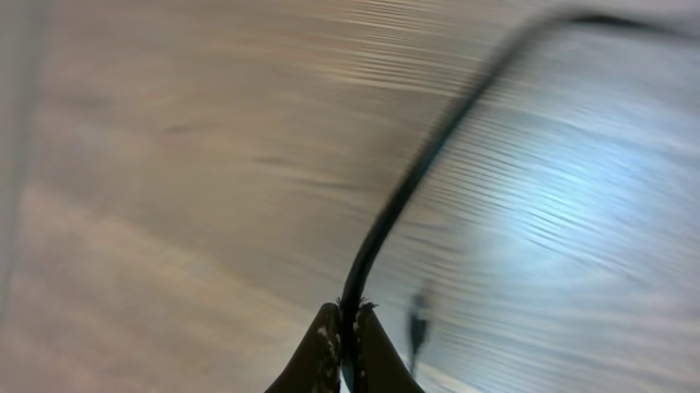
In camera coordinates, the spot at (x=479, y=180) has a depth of 26.6 cm.
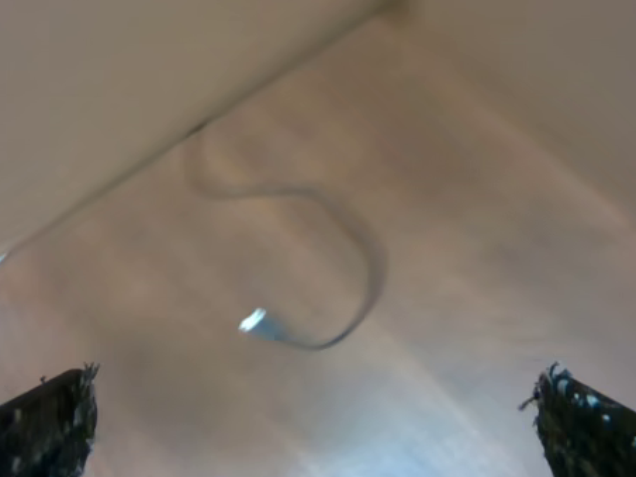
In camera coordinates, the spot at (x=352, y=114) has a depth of 68.1 cm.
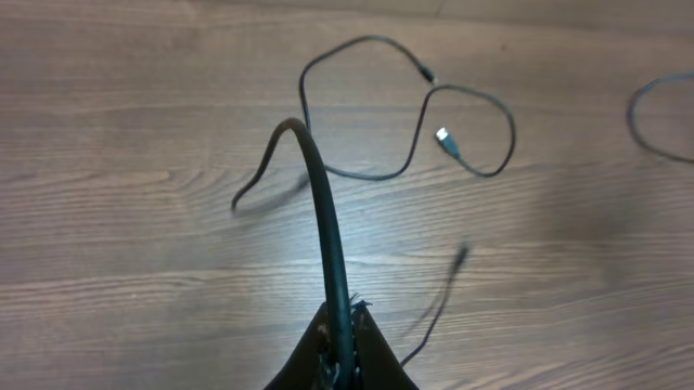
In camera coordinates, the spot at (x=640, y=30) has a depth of 65.6 cm.
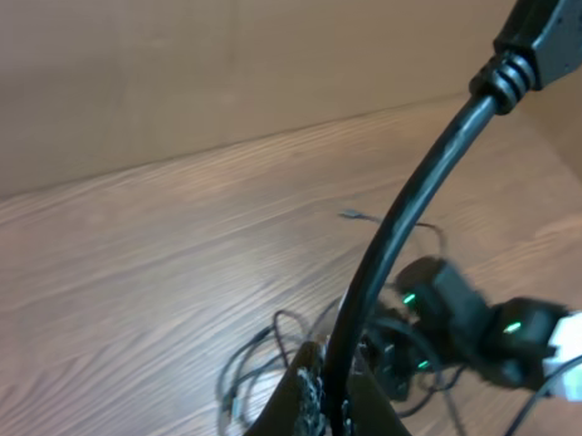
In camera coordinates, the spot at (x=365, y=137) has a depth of 81.2 cm.
